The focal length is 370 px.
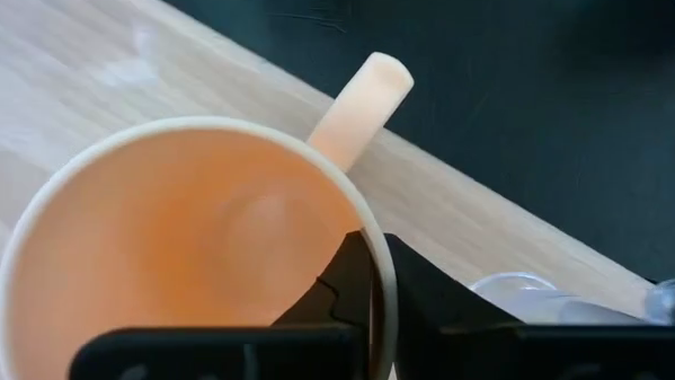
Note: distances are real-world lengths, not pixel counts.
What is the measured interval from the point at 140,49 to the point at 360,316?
0.516 ft

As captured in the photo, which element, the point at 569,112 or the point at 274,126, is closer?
the point at 274,126

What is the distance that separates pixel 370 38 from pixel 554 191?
0.141 m

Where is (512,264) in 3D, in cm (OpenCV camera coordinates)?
(8.2, 3.5, 17.0)

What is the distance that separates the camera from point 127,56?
0.159 metres

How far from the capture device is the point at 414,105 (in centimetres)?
21.0

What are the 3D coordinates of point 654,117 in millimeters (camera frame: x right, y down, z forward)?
(190, -43, 214)

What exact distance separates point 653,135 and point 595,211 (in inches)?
2.25

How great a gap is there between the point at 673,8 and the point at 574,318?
0.195 m

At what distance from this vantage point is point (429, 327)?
0.060 metres

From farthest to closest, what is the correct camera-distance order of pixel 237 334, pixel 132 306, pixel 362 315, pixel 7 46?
pixel 7 46
pixel 132 306
pixel 362 315
pixel 237 334

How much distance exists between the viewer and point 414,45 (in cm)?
20.9

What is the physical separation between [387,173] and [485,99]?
0.090 metres

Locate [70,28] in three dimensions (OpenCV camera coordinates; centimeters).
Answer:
(-11.6, -7.0, 15.8)

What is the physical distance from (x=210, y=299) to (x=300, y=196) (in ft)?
0.186

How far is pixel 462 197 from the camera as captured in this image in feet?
0.554

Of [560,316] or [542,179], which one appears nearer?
[560,316]

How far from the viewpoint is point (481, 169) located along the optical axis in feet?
0.696

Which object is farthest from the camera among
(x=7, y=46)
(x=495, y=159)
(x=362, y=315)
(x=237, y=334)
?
(x=495, y=159)

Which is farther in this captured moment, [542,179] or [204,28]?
[542,179]

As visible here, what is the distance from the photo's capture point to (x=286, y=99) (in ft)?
0.533

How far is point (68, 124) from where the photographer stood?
0.520 ft

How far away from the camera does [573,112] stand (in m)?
0.213
